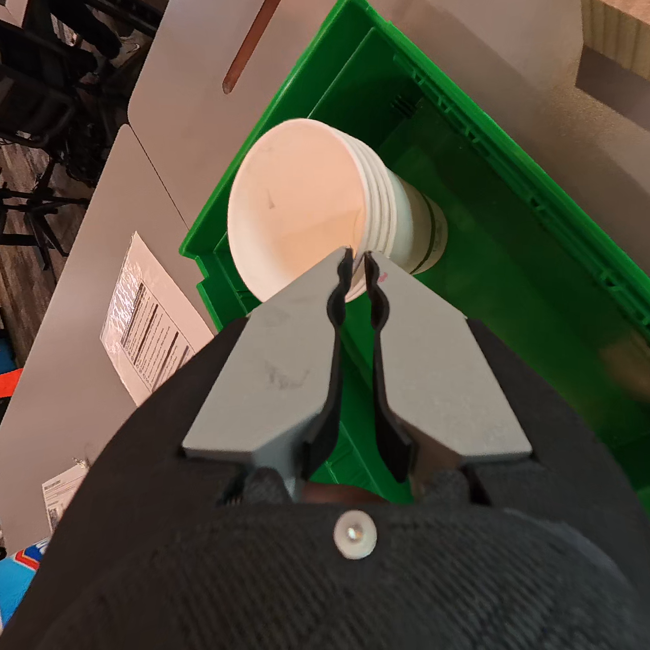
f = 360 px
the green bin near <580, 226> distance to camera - 0.12 m
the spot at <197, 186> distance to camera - 0.43 m
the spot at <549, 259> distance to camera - 0.21 m
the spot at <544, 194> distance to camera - 0.13 m
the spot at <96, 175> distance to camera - 2.22 m
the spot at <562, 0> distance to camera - 0.18 m
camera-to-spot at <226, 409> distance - 0.08 m
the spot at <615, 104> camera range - 0.18 m
